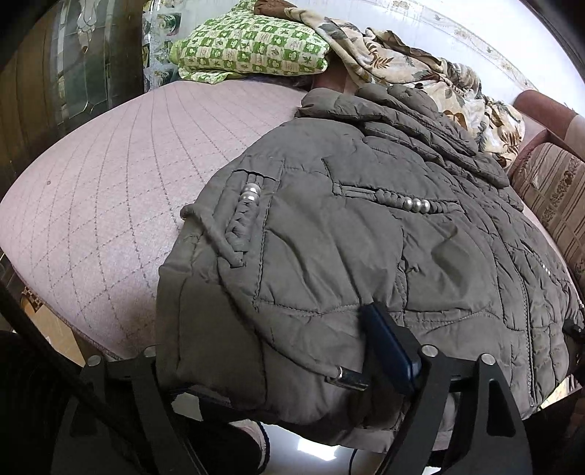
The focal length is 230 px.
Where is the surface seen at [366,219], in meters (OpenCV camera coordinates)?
(0.046, -0.015, 0.133)

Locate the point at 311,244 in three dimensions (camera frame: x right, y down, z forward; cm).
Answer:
(1.0, 0.0, 11.4)

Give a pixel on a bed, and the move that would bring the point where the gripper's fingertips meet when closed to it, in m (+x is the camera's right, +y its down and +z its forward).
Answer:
(102, 190), offset (-0.178, -0.085, 0.023)

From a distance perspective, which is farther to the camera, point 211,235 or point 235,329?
point 211,235

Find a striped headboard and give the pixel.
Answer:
(552,190)

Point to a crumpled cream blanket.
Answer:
[413, 62]

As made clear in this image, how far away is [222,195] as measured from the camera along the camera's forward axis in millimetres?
126

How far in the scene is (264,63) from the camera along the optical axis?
1.615ft

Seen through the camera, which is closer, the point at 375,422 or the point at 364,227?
the point at 375,422

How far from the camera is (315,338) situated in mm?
85

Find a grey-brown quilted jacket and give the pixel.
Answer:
[347, 234]

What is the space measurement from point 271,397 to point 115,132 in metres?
0.413

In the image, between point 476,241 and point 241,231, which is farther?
point 476,241

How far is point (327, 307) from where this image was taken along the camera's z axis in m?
0.097

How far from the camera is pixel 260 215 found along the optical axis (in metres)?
0.124

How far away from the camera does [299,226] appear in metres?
0.121

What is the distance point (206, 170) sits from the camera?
0.187 metres

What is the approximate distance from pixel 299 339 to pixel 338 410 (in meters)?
0.036

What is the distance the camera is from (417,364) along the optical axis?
6.2cm

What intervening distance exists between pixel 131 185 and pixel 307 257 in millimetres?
173

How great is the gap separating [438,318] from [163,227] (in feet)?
0.592

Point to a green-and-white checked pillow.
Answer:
[252, 44]
